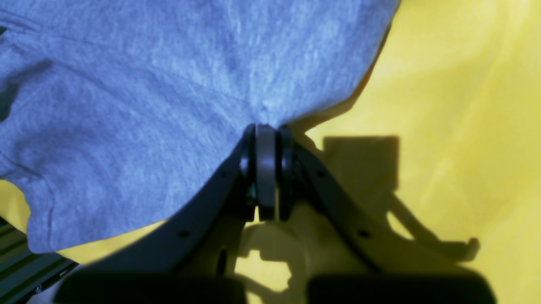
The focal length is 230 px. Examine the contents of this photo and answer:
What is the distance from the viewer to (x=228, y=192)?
2.97 inches

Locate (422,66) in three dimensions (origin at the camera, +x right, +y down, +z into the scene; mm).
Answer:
(80, -45, 122)

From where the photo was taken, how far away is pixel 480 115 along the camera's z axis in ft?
0.407

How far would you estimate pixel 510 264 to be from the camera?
0.135m

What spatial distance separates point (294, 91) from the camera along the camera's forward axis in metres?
0.112

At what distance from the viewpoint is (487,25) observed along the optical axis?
116 mm

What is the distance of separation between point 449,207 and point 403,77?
8.0 cm

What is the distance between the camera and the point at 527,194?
125 mm

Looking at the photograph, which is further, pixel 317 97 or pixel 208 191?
pixel 317 97

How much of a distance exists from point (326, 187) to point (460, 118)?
0.103 meters

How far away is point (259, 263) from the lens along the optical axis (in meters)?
0.155

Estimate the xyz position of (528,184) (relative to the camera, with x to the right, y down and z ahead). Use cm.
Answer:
(14.0, 1.8, 12.4)

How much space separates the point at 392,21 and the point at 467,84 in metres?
0.053

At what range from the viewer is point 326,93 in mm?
112

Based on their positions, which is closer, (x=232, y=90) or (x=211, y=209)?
(x=211, y=209)

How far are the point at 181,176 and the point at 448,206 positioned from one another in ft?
0.540

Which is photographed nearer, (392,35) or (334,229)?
(334,229)

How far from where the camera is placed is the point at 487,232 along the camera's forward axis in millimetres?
133

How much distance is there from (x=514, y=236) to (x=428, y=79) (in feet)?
0.343

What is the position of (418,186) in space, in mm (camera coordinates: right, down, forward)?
(85, 20, 135)

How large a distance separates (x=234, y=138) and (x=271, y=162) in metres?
0.053
